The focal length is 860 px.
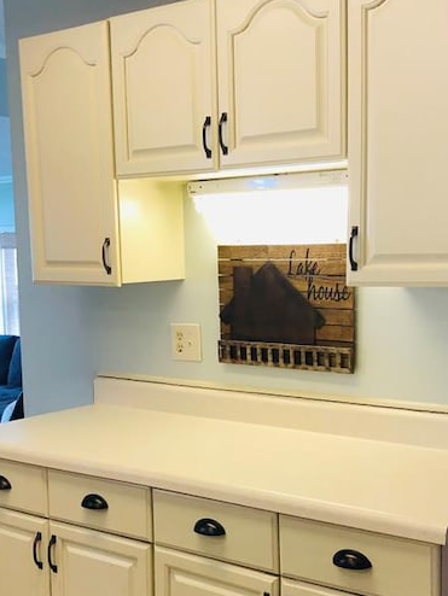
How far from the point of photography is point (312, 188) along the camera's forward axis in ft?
7.94

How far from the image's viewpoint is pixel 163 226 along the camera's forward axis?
2.74 meters

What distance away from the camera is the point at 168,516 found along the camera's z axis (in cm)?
210

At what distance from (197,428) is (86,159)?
0.86m

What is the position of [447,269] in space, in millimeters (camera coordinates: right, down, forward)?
(500, -63, 1932)

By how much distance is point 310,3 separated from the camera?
2.09 metres

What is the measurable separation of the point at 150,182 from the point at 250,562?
4.07ft

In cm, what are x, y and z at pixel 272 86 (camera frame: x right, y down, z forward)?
(12, -52, 218)

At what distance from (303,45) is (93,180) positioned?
787mm

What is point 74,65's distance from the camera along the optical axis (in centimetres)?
258

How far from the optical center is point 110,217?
101 inches

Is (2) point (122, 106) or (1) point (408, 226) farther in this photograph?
(2) point (122, 106)

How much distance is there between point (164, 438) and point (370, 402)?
594 mm

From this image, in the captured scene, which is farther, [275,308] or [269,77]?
[275,308]

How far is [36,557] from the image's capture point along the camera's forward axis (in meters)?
2.39

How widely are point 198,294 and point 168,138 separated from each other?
0.59m

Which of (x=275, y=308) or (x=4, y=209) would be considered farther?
(x=4, y=209)

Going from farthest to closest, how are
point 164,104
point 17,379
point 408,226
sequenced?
point 17,379, point 164,104, point 408,226

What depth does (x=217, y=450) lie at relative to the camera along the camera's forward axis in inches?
90.5

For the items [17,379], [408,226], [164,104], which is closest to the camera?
[408,226]

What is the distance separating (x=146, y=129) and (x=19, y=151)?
3.09 feet

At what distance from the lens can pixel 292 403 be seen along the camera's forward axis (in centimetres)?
252

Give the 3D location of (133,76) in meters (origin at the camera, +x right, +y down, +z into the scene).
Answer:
(-0.25, -0.61, 2.46)
